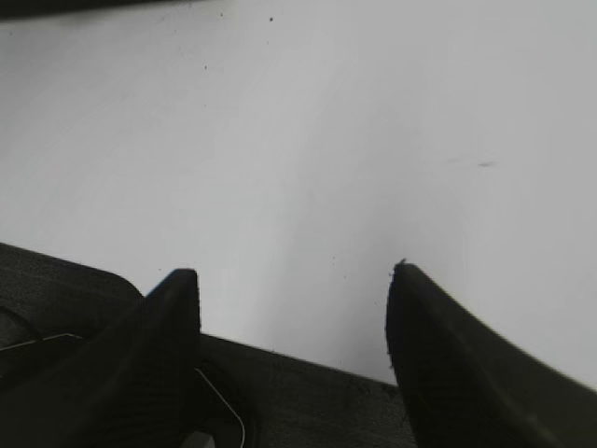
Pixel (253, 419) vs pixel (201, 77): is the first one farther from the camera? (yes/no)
Yes.
